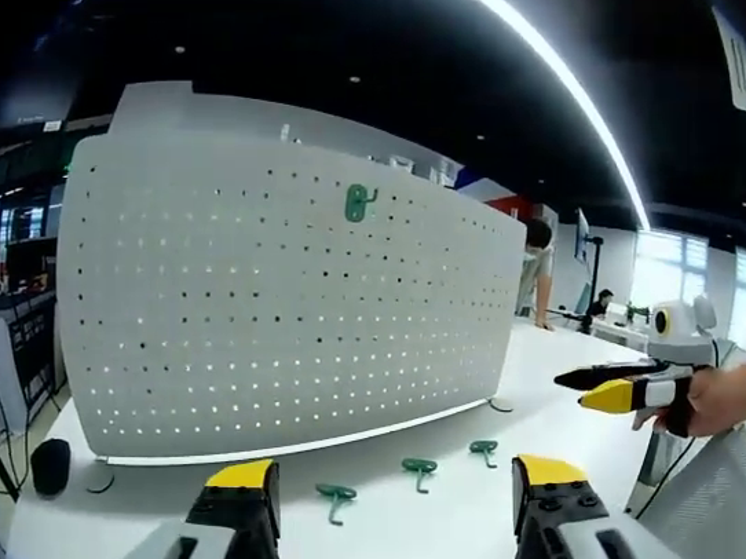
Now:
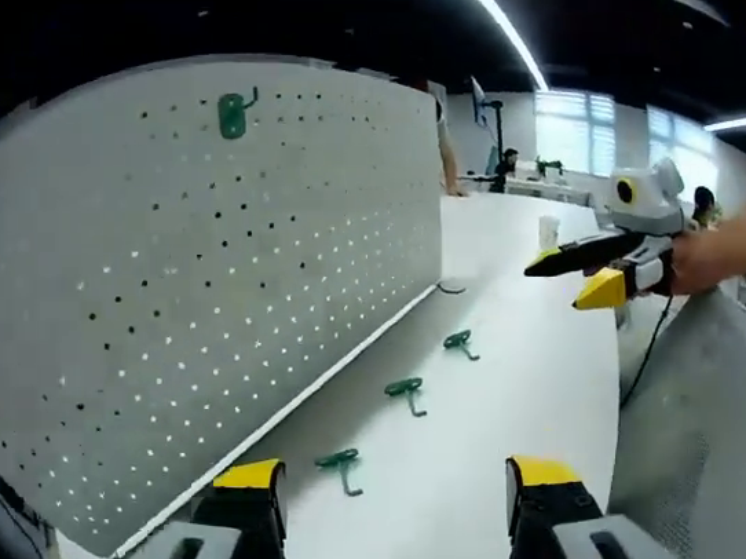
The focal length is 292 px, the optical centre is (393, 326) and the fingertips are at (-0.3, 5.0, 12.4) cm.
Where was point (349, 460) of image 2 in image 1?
[345, 499]
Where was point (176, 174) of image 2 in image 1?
[296, 230]
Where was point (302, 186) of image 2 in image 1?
[395, 276]
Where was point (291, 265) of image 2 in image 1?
[366, 334]
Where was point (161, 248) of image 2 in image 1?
[258, 276]
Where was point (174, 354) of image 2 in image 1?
[231, 355]
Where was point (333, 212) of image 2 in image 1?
[414, 306]
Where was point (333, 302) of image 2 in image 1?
[390, 378]
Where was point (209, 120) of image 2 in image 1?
[338, 200]
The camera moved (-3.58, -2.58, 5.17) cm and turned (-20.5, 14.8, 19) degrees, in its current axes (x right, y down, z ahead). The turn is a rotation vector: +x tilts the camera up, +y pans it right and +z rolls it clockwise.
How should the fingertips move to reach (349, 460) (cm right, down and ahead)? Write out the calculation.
Same point in image 1: (345, 499)
Lens distortion: too large to triangulate
Depth ≈ 26.2 cm
Right of the camera ≈ -4.3 cm
Down from the camera ≈ 13.1 cm
From the fingertips = (right, down, depth) - fingertips = (-4.3, 13.1, 26.2) - (-0.3, 5.0, 12.4) = (-4.0, 8.1, 13.8) cm
Between the fingers? no
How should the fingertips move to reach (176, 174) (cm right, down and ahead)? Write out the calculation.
Same point in image 1: (296, 230)
Lens distortion: too large to triangulate
Depth ≈ 15.1 cm
Right of the camera ≈ -16.3 cm
Down from the camera ≈ -11.5 cm
From the fingertips = (right, down, depth) - fingertips = (-16.3, -11.5, 15.1) - (-0.3, 5.0, 12.4) = (-16.0, -16.5, 2.7) cm
Between the fingers? no
